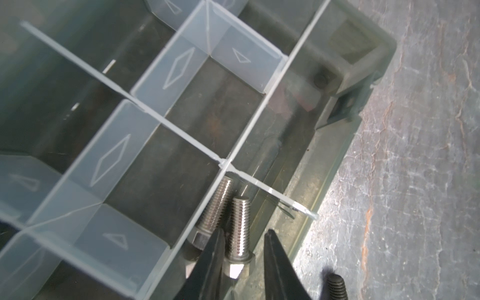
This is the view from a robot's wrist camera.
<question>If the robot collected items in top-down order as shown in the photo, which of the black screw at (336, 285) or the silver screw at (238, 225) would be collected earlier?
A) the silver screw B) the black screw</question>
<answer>A</answer>
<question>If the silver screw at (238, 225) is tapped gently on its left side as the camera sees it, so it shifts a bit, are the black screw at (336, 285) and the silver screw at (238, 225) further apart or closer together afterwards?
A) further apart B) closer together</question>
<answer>B</answer>
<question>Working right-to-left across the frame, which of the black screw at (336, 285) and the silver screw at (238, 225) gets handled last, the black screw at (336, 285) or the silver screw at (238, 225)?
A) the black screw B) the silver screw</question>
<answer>B</answer>
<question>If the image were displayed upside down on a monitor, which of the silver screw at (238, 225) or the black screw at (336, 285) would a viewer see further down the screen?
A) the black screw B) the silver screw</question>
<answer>B</answer>
